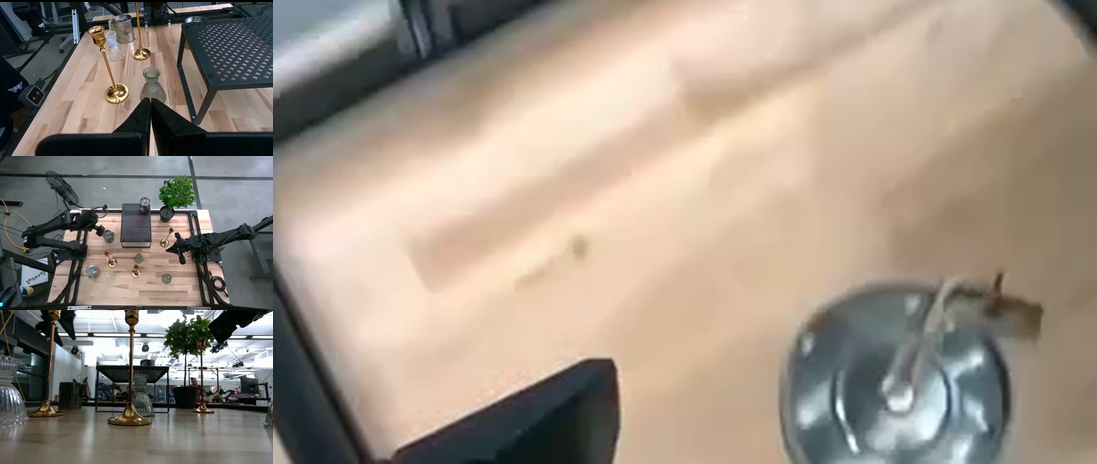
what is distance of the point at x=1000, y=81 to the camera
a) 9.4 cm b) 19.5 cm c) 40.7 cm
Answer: c
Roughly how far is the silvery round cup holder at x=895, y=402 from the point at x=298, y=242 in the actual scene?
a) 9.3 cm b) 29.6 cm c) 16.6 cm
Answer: b
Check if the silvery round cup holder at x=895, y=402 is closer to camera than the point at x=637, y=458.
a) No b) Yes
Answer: b
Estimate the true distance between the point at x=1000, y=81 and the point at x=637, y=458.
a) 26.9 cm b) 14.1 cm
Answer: a
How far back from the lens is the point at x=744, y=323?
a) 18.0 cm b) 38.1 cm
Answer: b
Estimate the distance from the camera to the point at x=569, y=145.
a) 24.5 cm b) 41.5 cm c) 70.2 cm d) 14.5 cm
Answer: b
